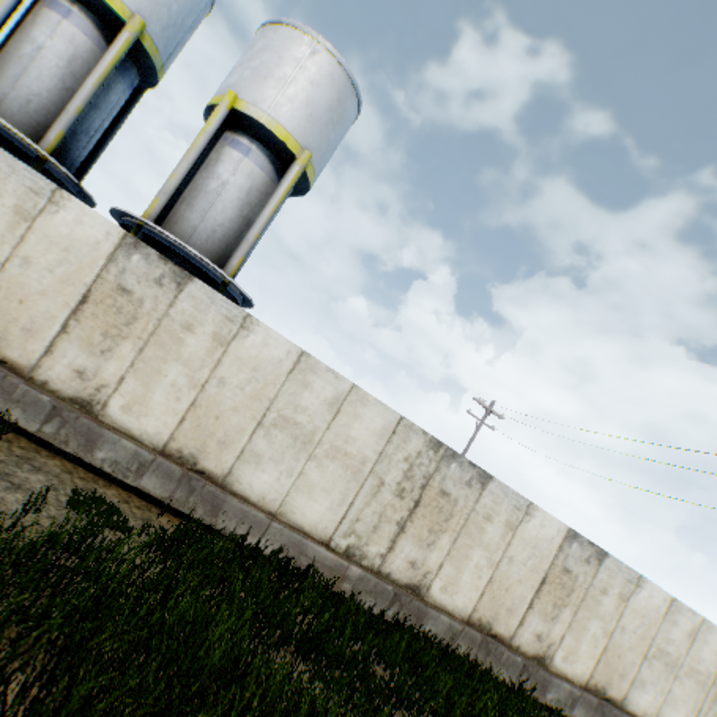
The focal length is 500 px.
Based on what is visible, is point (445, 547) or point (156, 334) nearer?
point (156, 334)

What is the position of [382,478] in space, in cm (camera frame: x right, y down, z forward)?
(44, 241, 1003)

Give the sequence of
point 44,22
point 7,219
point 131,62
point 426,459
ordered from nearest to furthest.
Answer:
1. point 7,219
2. point 426,459
3. point 44,22
4. point 131,62

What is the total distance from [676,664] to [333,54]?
18954 mm

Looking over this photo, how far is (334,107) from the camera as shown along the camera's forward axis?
630 inches

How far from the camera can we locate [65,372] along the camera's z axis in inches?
316

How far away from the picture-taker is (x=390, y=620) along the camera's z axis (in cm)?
1008

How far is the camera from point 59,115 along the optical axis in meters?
13.6

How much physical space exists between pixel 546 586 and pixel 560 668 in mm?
1998

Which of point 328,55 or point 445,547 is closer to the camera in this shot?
point 445,547

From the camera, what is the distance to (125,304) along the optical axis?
835cm

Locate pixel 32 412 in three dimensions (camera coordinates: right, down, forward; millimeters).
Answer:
(-5347, 894, 7833)

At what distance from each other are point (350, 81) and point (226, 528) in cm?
1394

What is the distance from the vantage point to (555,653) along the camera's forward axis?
11537 millimetres

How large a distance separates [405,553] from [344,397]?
3.48 meters

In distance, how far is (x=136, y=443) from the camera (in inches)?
330

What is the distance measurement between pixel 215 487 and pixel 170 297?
3485mm

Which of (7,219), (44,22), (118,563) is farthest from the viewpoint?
(44,22)

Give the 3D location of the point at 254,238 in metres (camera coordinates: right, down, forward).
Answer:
(-3.15, -3.54, 15.04)

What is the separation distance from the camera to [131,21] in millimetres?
13807

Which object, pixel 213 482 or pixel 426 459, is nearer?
pixel 213 482

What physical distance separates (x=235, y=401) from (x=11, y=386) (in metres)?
3.61

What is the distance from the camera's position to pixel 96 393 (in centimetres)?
821
